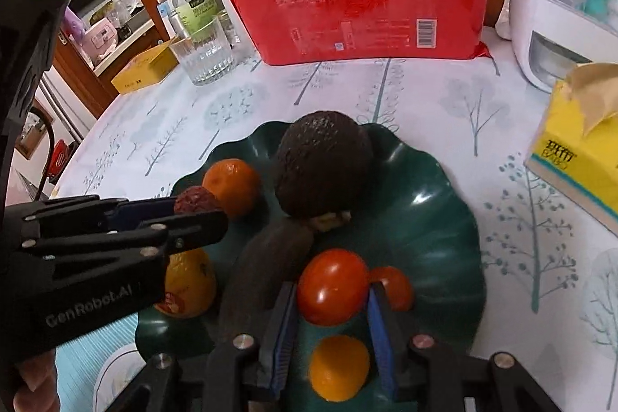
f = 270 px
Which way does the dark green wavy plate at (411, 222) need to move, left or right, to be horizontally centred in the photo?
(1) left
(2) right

(1) left

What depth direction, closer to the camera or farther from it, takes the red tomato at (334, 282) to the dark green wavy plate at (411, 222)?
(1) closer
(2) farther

(2) farther

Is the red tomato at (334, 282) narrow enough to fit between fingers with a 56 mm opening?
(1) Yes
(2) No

(1) Yes

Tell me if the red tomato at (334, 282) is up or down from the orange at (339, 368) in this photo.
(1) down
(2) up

(2) up

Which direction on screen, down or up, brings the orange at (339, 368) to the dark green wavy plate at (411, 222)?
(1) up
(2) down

(1) up

